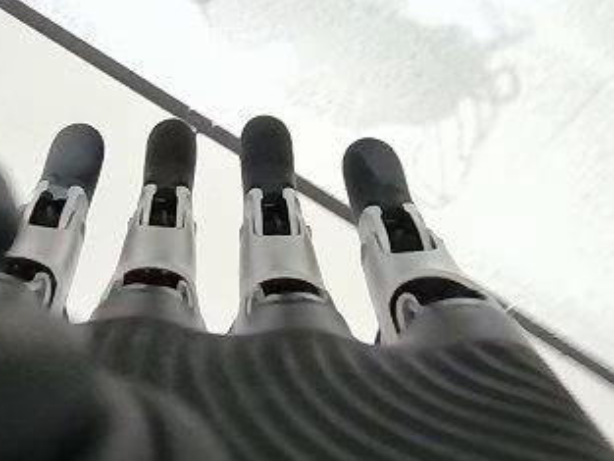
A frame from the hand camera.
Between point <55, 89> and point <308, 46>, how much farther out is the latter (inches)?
3.0

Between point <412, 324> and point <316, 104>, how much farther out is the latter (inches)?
19.8

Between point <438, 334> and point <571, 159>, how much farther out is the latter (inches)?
20.8

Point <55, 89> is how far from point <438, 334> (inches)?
19.2

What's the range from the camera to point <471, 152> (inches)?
24.2

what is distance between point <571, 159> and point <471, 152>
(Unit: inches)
3.4

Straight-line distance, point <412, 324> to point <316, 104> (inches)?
20.5

